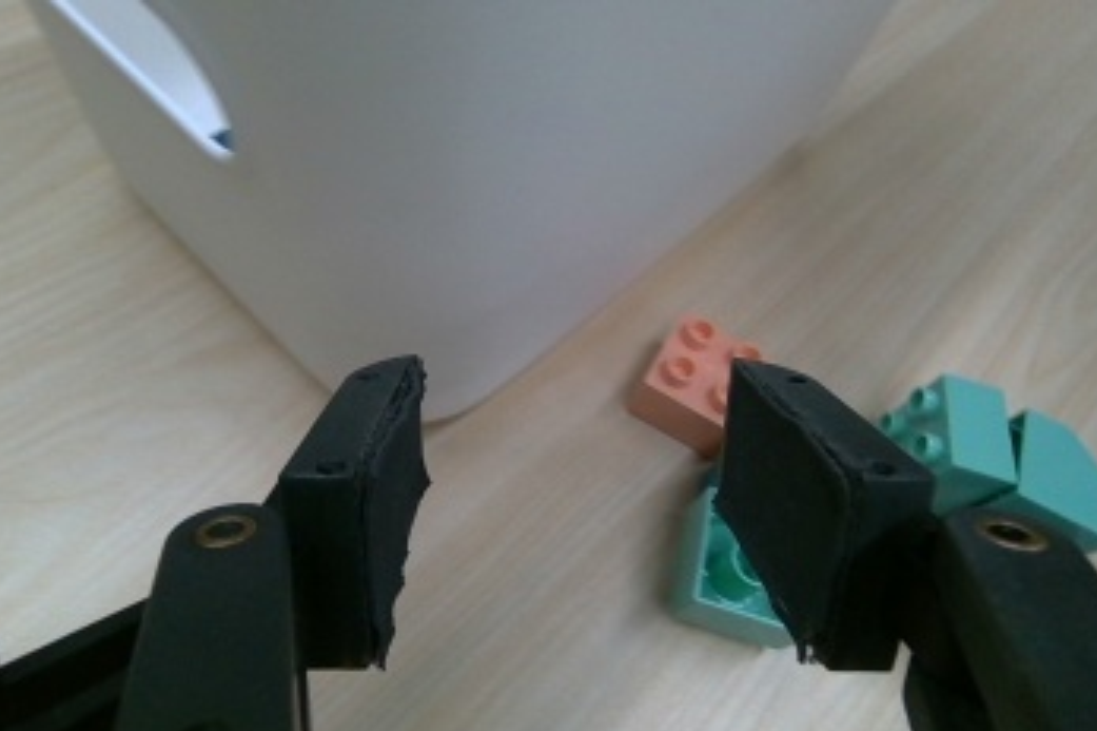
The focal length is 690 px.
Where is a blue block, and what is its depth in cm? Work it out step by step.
Position in the image: (949, 425)
Edge pixels: (929, 387), (985, 497)
Size in the image = sqrt((985 - 929)^2 + (497 - 387)^2) = 123 px
True size ≈ 3.4 cm
Depth = focal length * true size / size in the image = 690 * 3.4 / 123 = 19.1 cm
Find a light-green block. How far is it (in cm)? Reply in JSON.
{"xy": [1063, 495], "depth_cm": 18.9}
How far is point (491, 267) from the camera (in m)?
0.139
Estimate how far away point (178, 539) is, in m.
0.068
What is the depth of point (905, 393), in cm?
23.9
